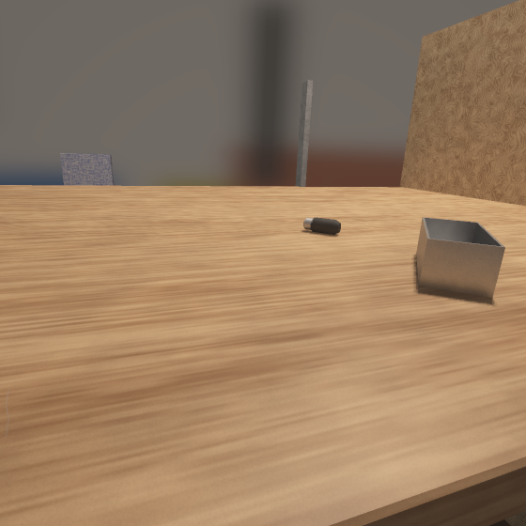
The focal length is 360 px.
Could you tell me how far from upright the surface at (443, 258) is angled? 0°
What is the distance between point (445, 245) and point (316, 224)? 21.8 cm
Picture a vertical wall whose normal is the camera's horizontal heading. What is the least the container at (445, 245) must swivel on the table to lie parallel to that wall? 69°
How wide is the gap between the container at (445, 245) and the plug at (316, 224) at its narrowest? 10.7 cm
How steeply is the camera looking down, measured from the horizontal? 17°
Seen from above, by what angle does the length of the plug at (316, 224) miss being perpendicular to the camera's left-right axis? 63°
